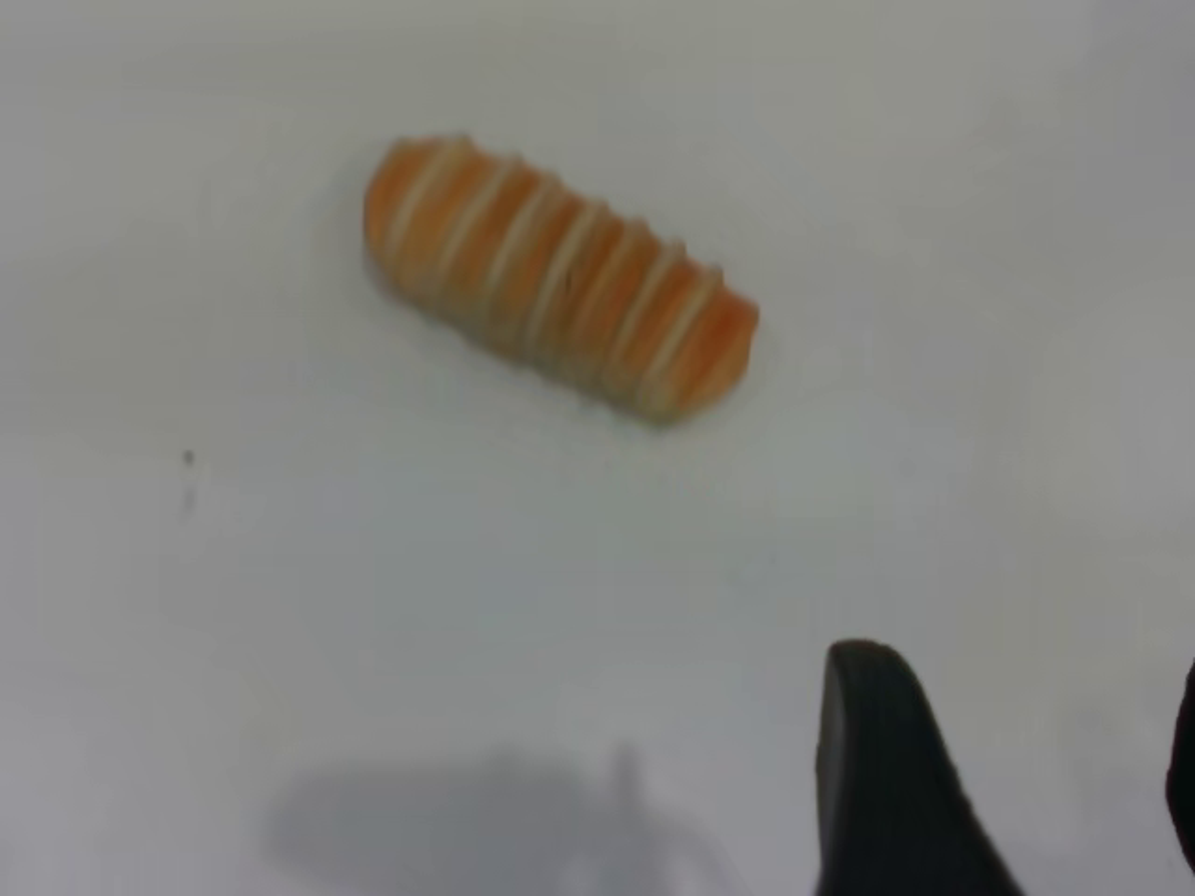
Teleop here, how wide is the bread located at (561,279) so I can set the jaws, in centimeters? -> About 5.8 centimetres.
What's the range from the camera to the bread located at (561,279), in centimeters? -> About 35.6 centimetres.
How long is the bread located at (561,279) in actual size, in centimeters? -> About 13.4 centimetres.
